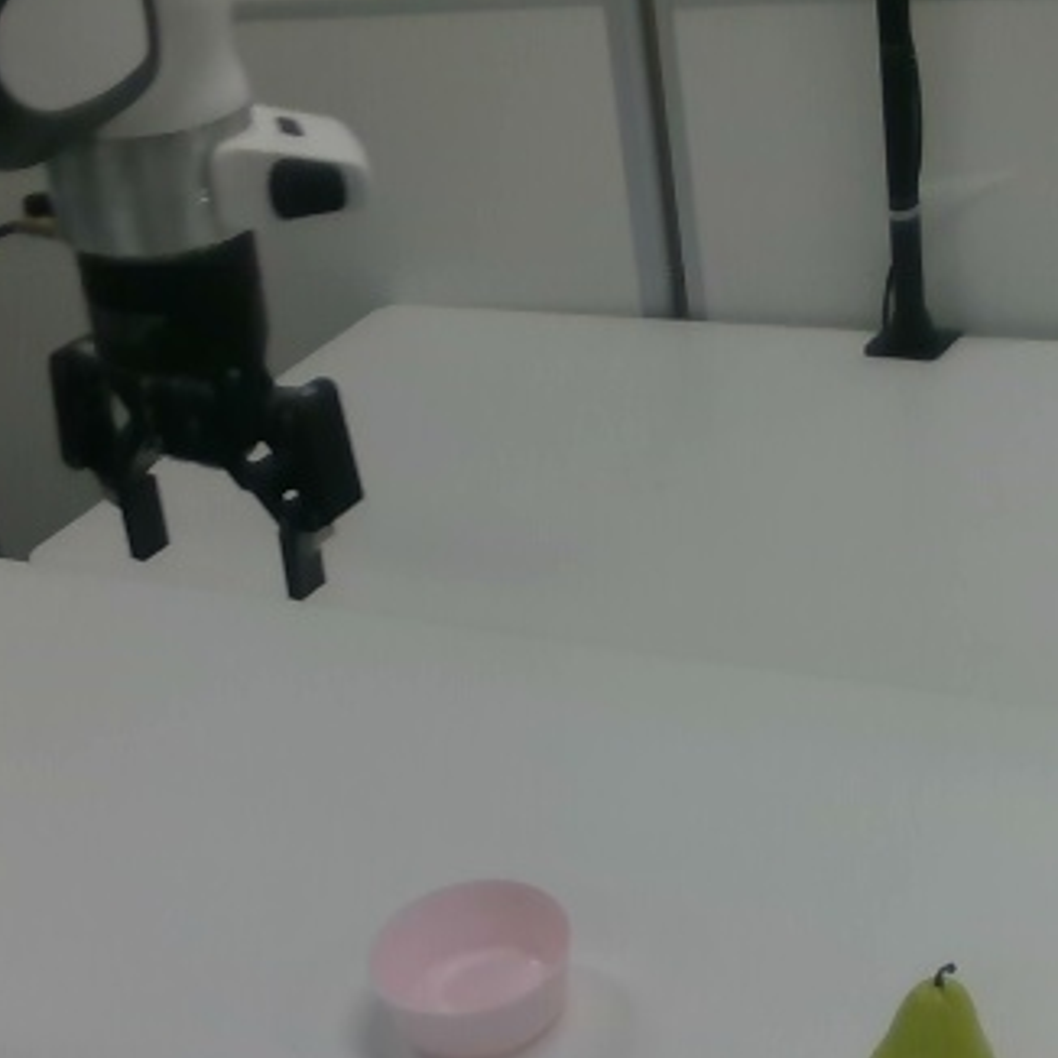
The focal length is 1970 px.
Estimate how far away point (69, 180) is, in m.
0.788
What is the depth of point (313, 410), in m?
0.849
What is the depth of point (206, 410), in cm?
86.4
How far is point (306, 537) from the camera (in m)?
0.887
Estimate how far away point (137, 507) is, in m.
0.931
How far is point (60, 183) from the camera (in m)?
0.792
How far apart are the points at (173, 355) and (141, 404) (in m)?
0.049
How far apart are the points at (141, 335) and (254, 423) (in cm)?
6.2
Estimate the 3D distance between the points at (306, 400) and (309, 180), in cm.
9.1
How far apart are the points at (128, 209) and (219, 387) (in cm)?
9.3
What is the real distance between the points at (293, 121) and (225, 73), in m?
0.051
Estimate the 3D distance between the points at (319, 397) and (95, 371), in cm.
11.9
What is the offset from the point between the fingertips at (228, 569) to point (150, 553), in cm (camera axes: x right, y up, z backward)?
-4.0, 0.9, -1.4
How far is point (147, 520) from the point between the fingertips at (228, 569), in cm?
4.7
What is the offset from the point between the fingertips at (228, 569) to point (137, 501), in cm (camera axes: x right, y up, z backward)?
-4.2, 3.2, 0.3
